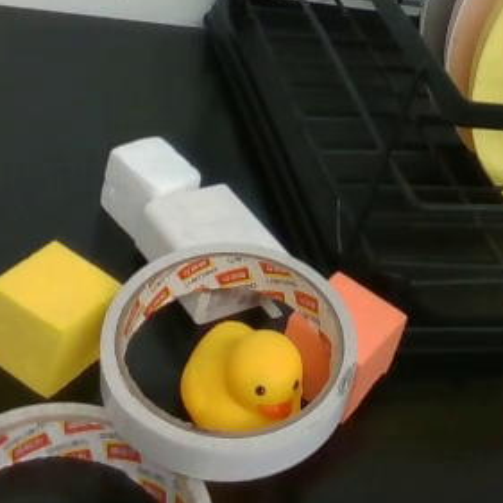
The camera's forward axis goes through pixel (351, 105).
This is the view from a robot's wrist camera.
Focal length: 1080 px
(1) What is the position of the tape roll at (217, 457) in cm, measured from the camera along the axes x forward, y left, z up?
Solution: (36.1, 4.5, -11.7)
